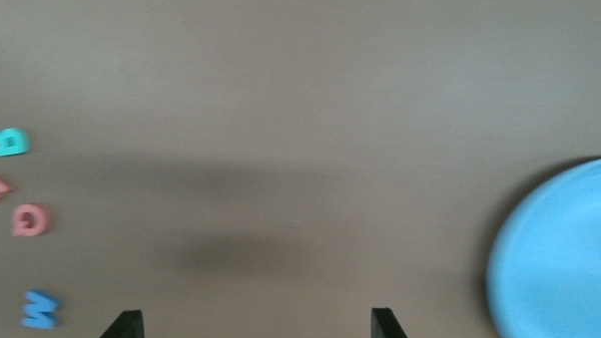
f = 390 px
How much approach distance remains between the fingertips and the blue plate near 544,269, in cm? Approximately 14.0 centimetres.
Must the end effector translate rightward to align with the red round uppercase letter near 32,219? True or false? False.
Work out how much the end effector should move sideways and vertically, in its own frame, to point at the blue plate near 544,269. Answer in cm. 22.3 centimetres to the right, 3.4 centimetres down.
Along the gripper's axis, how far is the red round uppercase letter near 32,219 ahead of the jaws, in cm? Approximately 21.9 centimetres.
